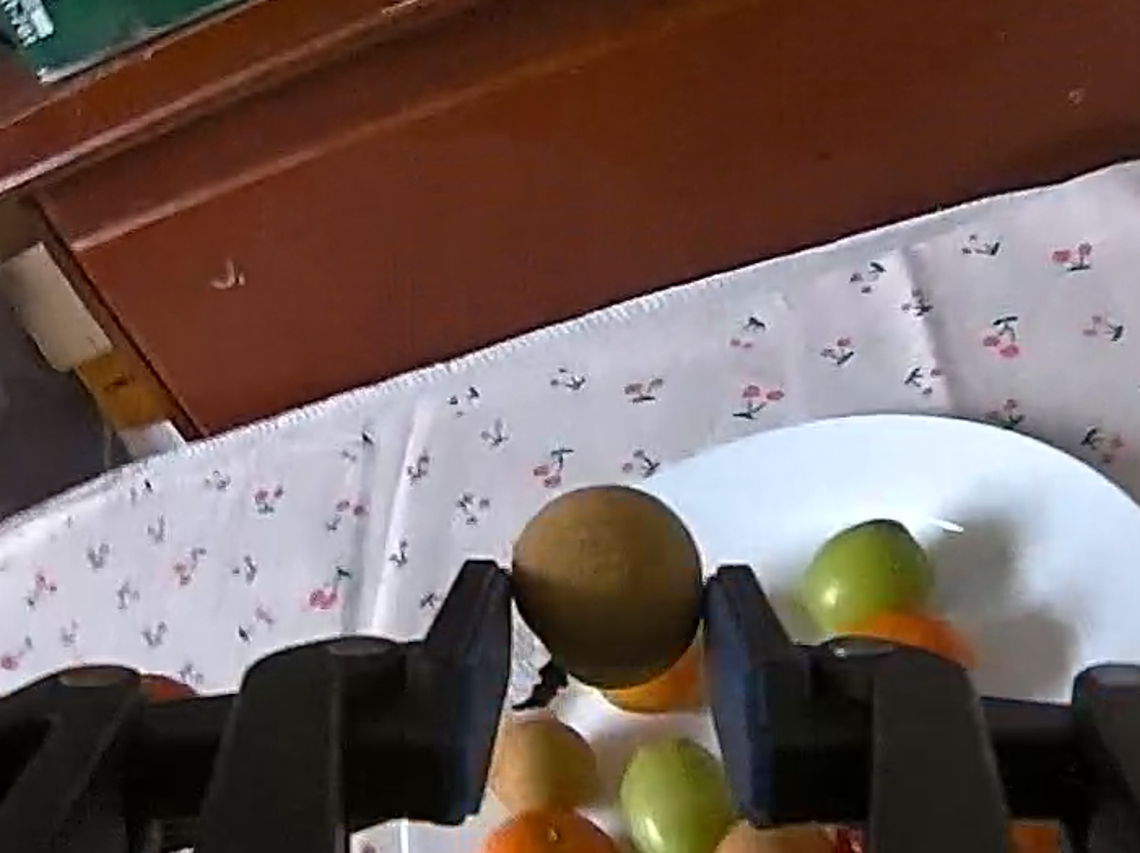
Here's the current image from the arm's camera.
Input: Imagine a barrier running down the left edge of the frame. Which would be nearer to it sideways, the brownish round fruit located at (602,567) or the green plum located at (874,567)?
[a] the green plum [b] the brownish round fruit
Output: b
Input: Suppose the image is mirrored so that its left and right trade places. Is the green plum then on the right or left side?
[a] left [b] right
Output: a
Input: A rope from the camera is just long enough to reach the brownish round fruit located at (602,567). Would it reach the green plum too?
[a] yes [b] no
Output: b
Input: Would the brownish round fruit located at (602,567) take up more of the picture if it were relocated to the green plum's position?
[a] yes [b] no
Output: b
